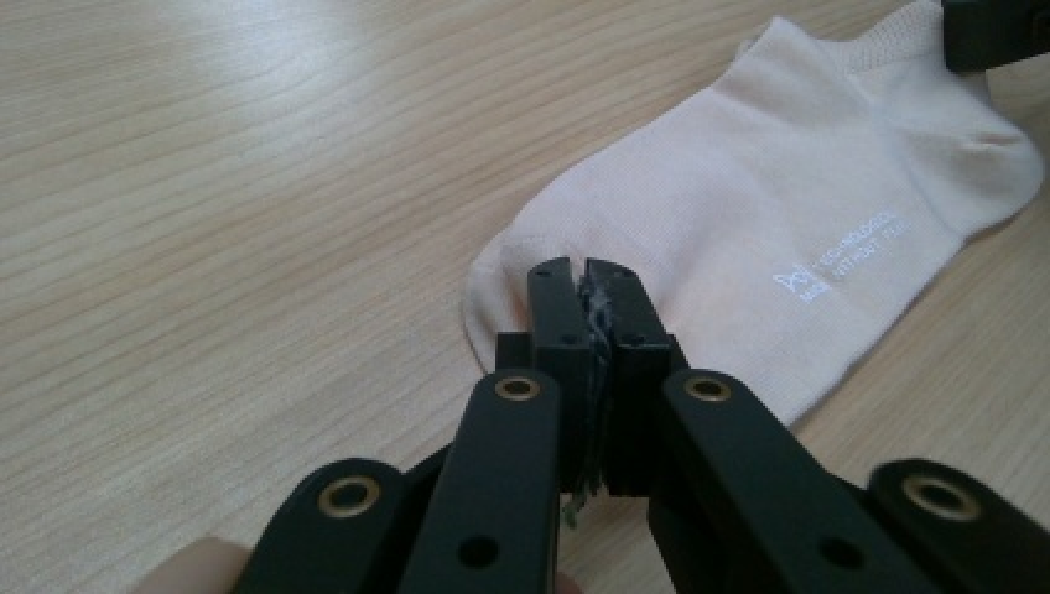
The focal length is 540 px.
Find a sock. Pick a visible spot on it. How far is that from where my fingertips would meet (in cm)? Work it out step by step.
Where the fingertips would meet: at (571, 332), depth ≈ 11.4 cm
Sock: at (786, 204), depth ≈ 15.1 cm
Forward = object depth - fingertip depth = 15.1 - 11.4 = 3.7 cm
Right of the fingertips ≈ 6.4 cm
Down from the fingertips ≈ -3.4 cm
Straight-line distance = √(forward² + right² + down²) = √(3.7² + 6.4² + (-3.4)²) = 8.1 cm
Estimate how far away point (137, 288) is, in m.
0.122
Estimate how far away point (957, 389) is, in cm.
13.6
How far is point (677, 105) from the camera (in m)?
0.176
